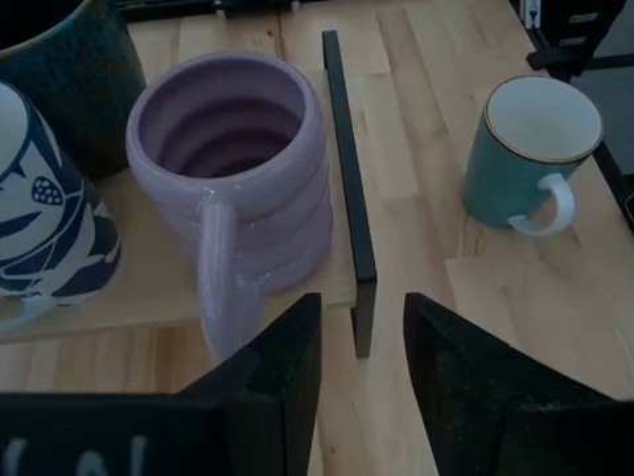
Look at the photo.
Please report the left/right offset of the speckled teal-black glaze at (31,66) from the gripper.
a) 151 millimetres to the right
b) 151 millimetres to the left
b)
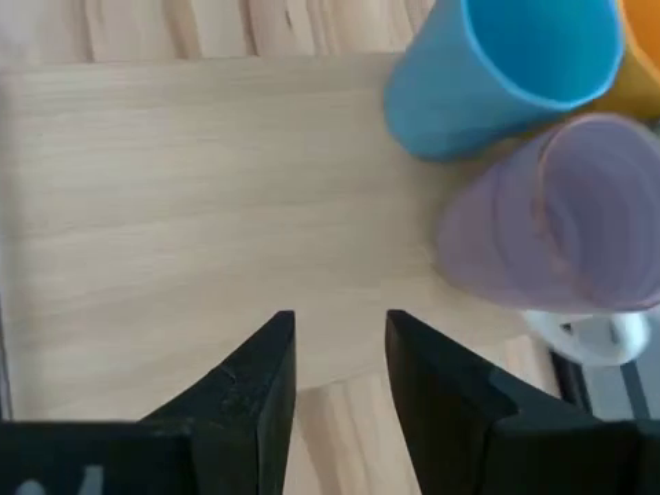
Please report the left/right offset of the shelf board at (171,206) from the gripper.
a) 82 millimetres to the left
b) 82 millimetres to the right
a)
